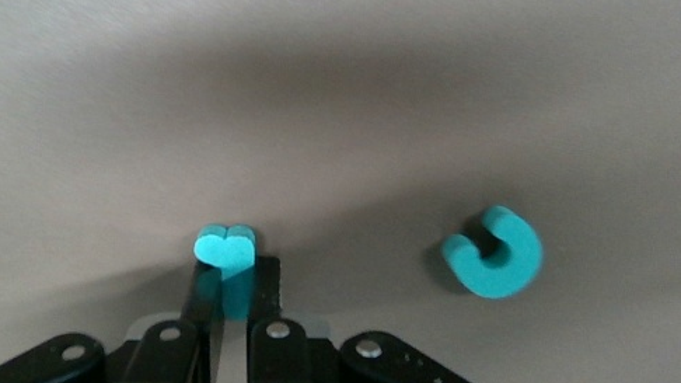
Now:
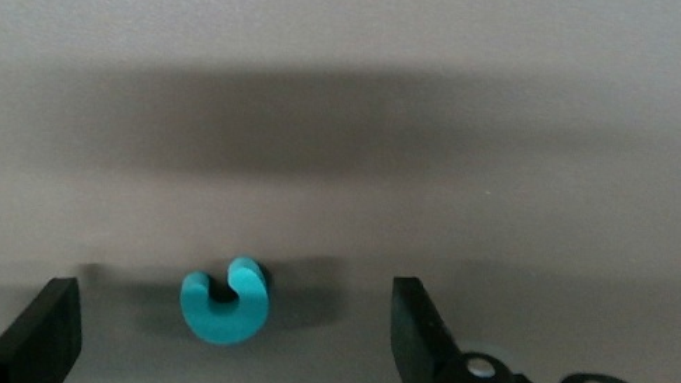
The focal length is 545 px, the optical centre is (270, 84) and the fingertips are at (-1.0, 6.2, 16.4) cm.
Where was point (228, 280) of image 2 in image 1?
[492, 232]
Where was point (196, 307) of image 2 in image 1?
[468, 266]
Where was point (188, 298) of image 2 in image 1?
[459, 260]
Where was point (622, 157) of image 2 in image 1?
out of view
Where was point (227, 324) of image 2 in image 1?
[504, 275]
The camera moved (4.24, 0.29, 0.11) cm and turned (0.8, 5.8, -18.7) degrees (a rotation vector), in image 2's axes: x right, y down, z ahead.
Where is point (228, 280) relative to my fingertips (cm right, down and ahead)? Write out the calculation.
Match in image 1: (492, 232)
Lens distortion: small
Without the rotation = (492, 232) rotated by (-0.8, -5.8, 18.7) degrees = (374, 289)
Shift in x = 374 - 228 = 146 px
Pixels from centre = 374 - 270 = 104 px
Depth = (focal length · move right - pixels from centre · move ahead) / shift = (545 · 4.24 - 104 · 0.11) / 146 = (2310.8 - 11.44) / 146 = 2299.36 / 146 = 15.7 cm
Right of the camera = (x - centre x) · depth / focal length = (228 - 270) · 15.7 / 545 = -1.2 cm
Down from the camera = (y - centre y) · depth / focal length = (280 - 84) · 15.7 / 545 = 5.6 cm
Offset = (right, down, depth) - fingertips = (-1.2, 5.6, 15.7) - (-1.0, 6.2, 16.4) = (-0.2, -0.6, -0.7) cm
Between the fingers? yes
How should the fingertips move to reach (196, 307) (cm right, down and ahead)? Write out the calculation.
Match in image 1: (468, 266)
Lens distortion: small
Without the rotation = (468, 266) rotated by (-0.8, -5.8, 18.7) degrees = (342, 314)
Shift in x = 342 - 196 = 146 px
Pixels from centre = 342 - 270 = 72 px
Depth = (focal length · move right - pixels from centre · move ahead) / shift = (545 · 4.24 - 72 · 0.11) / 146 = (2310.8 - 7.92) / 146 = 2302.88 / 146 = 15.8 cm
Right of the camera = (x - centre x) · depth / focal length = (196 - 270) · 15.8 / 545 = -2.1 cm
Down from the camera = (y - centre y) · depth / focal length = (307 - 84) · 15.8 / 545 = 6.5 cm
Offset = (right, down, depth) - fingertips = (-2.1, 6.5, 15.8) - (-1.0, 6.2, 16.4) = (-1.1, 0.3, -0.6) cm
Between the fingers? yes
